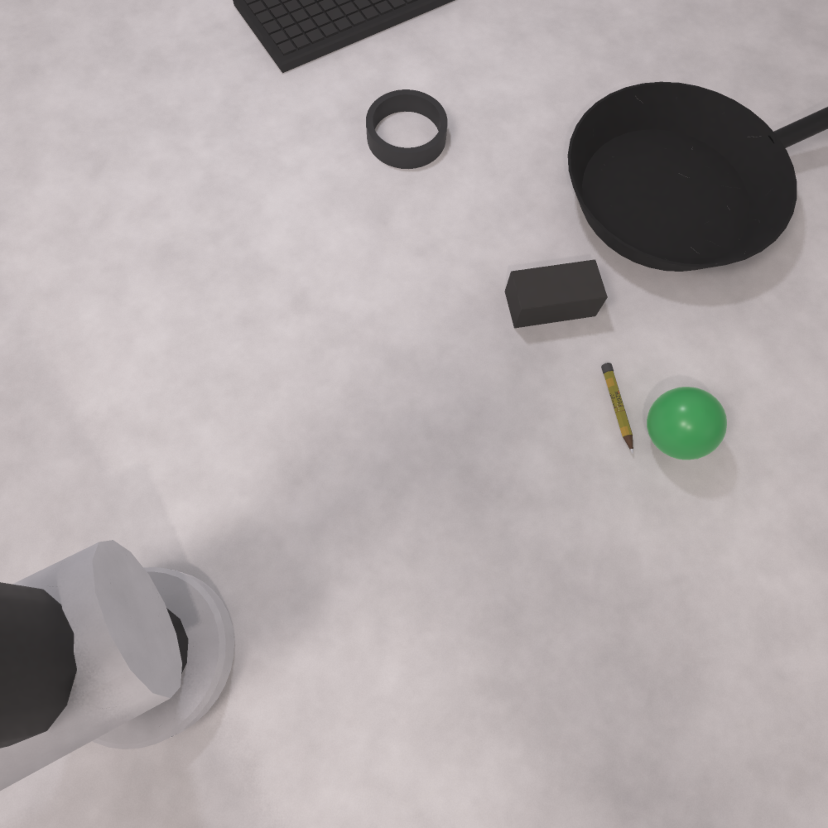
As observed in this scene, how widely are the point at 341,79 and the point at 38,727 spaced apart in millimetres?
705

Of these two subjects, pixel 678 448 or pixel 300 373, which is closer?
pixel 678 448

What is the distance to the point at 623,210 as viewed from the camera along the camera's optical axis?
0.664 meters

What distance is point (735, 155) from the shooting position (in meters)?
0.684

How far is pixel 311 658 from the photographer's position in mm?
508

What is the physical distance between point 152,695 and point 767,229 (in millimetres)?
684

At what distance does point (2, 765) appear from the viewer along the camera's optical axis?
312mm

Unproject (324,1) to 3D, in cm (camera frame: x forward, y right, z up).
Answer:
(74.2, -10.9, 50.6)

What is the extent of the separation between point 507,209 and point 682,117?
23.6cm

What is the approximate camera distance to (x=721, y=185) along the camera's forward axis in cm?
67.9

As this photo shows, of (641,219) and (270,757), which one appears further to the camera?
(641,219)

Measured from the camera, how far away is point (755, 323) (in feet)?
2.053

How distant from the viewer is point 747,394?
59.9 centimetres

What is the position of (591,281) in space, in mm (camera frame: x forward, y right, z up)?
(592, 174, 130)

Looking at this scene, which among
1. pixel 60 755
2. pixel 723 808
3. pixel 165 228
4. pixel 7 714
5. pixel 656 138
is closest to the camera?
pixel 7 714

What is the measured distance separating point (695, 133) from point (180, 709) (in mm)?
780

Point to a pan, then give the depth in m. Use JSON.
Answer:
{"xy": [684, 175], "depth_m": 0.683}

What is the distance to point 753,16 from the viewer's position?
0.776 m
